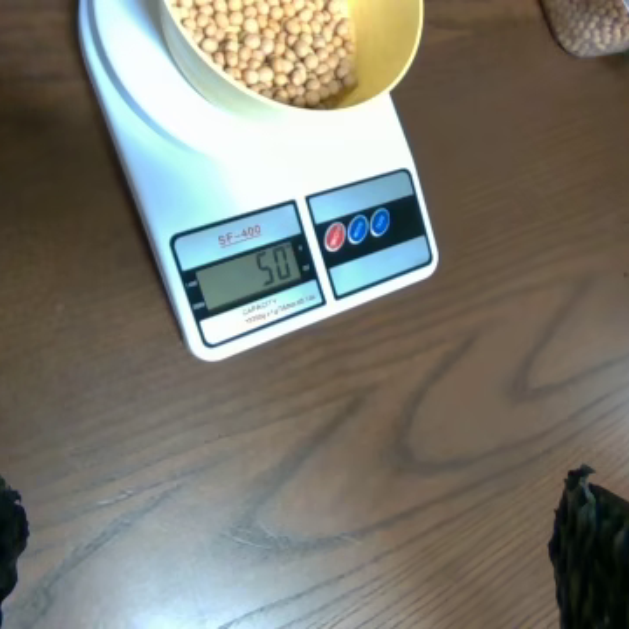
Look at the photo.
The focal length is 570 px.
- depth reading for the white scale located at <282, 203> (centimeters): 28.6
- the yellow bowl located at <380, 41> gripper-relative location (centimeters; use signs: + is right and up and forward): 4.1, 7.0, 22.4
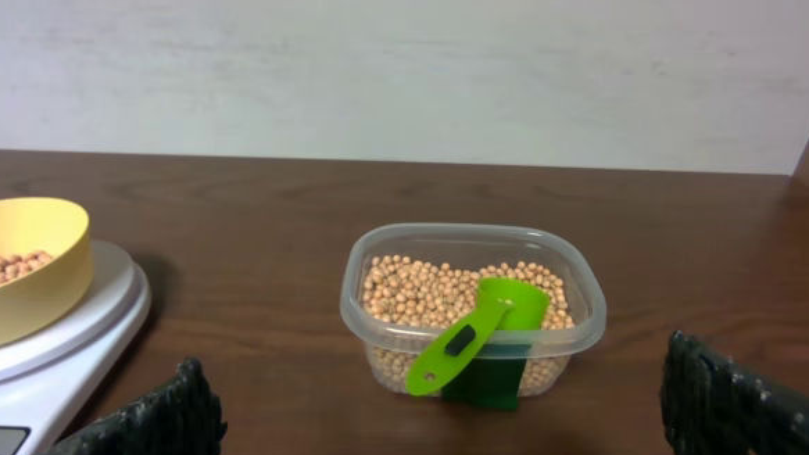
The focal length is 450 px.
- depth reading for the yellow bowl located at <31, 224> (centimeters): 32.1
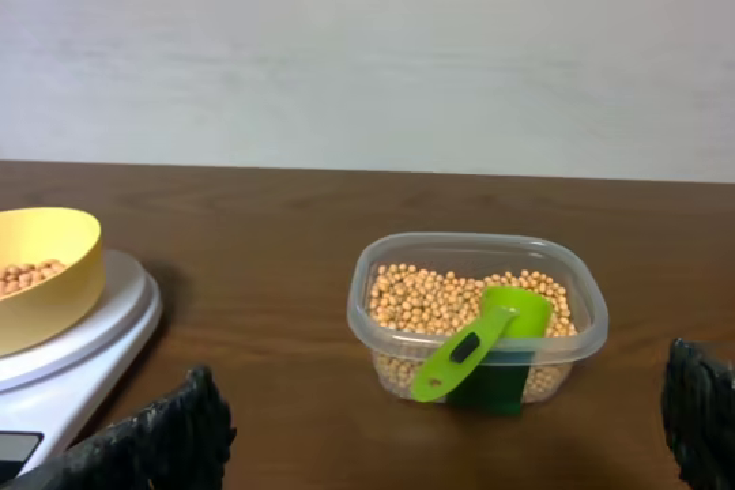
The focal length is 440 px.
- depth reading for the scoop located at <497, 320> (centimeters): 25.2
